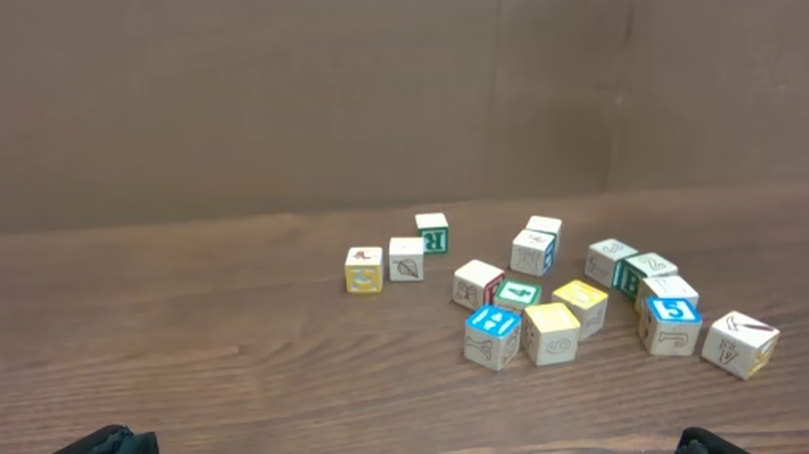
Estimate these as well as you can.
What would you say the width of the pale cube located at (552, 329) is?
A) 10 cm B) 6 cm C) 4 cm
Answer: C) 4 cm
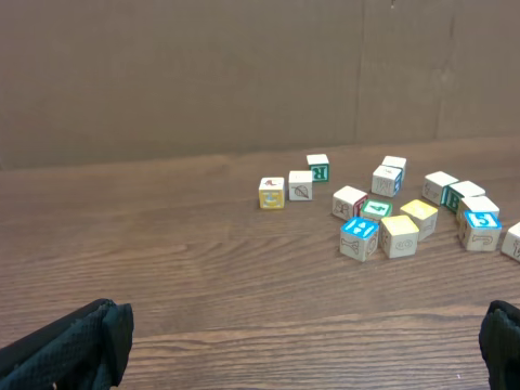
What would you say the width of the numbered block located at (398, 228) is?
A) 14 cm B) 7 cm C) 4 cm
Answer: C) 4 cm
